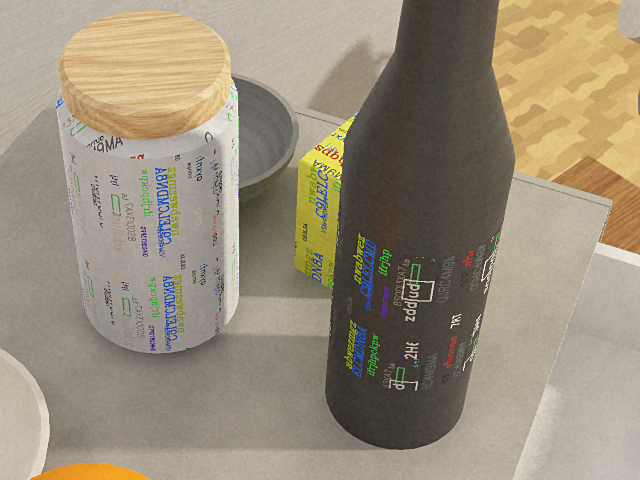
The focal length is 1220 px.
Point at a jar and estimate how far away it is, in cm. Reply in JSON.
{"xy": [152, 177], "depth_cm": 45.3}
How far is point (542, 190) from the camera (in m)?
0.618
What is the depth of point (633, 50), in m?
3.009
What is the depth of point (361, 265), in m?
0.438
